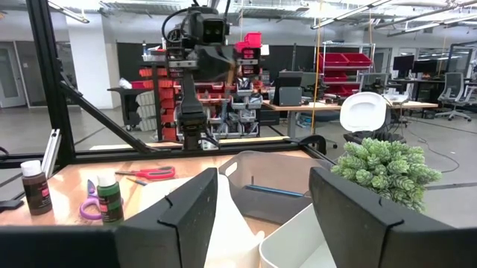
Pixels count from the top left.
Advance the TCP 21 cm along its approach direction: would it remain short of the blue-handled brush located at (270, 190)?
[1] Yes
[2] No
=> 1
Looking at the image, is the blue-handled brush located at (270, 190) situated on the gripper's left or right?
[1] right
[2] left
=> 1
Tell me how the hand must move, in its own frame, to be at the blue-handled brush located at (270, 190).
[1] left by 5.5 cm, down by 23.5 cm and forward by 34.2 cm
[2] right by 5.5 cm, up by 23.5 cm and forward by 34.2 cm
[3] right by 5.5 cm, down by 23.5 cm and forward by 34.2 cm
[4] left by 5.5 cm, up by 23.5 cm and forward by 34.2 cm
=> 3
